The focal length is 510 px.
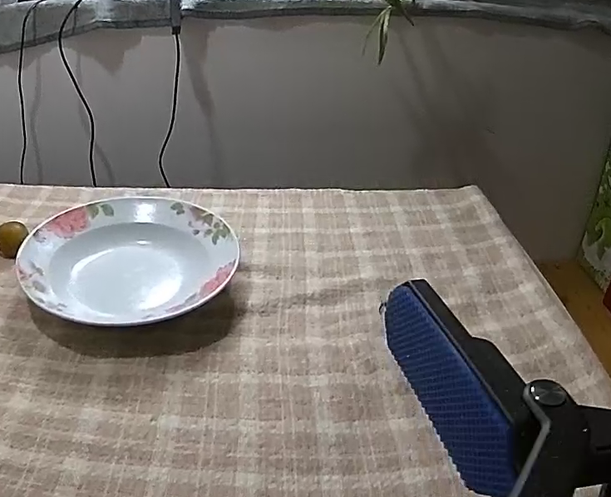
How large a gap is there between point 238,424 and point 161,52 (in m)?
0.519

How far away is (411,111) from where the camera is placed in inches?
28.23

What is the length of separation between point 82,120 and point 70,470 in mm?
560

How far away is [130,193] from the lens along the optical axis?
0.536 m

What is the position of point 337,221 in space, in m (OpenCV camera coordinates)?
(0.032, -0.027, 0.513)

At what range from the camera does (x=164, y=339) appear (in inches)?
13.91

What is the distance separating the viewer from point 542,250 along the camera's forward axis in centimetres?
89.0

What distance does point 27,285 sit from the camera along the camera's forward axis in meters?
0.336

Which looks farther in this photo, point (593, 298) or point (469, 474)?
point (593, 298)

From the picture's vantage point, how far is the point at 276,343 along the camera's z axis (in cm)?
36.5

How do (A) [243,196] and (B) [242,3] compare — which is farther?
(B) [242,3]

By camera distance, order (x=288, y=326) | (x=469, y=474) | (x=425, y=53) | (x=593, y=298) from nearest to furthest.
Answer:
(x=469, y=474), (x=288, y=326), (x=425, y=53), (x=593, y=298)

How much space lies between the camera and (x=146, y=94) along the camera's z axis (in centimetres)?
66.0

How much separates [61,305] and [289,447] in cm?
18.8

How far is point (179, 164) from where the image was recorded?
724 mm

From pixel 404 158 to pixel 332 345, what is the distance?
45.7 cm

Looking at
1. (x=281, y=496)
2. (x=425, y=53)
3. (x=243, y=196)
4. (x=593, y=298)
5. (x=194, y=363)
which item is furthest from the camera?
(x=593, y=298)

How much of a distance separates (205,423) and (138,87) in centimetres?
51.5

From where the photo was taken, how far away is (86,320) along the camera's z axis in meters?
0.317

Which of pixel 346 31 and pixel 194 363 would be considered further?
pixel 346 31

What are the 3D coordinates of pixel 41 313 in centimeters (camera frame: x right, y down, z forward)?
(-19.8, 5.8, 35.8)

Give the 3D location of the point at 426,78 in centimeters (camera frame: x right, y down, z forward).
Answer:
(18.0, -22.9, 69.1)

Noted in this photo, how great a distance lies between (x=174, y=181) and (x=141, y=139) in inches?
3.20
